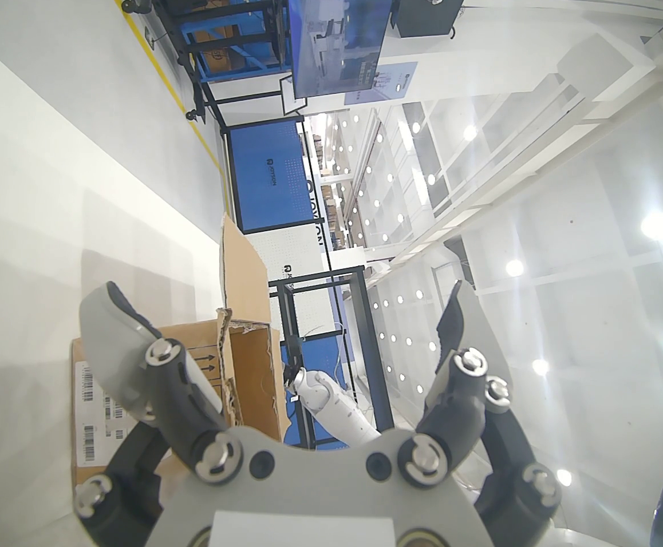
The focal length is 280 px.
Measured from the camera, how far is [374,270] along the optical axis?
619.5 centimetres

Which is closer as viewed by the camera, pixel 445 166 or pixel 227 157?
pixel 227 157

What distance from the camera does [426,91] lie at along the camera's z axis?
12.339 ft

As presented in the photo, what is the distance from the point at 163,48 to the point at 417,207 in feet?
15.650

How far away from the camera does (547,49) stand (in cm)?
336.5

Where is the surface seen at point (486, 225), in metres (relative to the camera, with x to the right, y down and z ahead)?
(3.155, -0.985, 5.598)

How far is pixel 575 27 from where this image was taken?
10.408ft

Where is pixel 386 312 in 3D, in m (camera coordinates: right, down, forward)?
(1.344, 0.942, 6.735)

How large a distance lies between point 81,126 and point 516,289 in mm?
6103

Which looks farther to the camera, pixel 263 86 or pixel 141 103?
pixel 263 86

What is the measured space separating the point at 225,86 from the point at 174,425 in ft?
12.864

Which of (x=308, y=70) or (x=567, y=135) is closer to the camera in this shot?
(x=308, y=70)

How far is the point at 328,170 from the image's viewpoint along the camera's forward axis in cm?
545.1

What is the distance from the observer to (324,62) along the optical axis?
2404 millimetres

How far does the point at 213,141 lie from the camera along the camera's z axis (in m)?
3.196

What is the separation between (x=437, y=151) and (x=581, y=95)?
222.1 centimetres

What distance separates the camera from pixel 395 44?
10.285ft
